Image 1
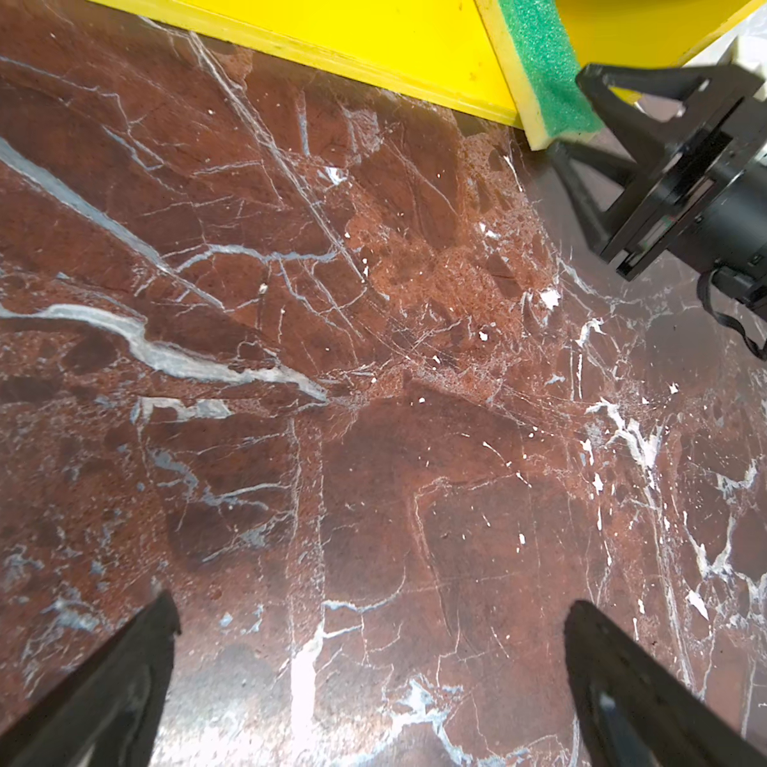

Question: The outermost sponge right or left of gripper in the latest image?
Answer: right

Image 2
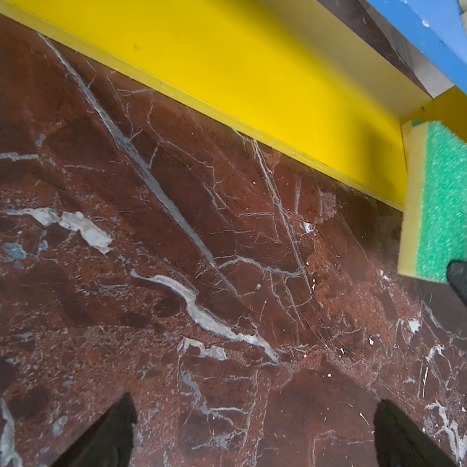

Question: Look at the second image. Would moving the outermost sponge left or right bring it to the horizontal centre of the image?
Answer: left

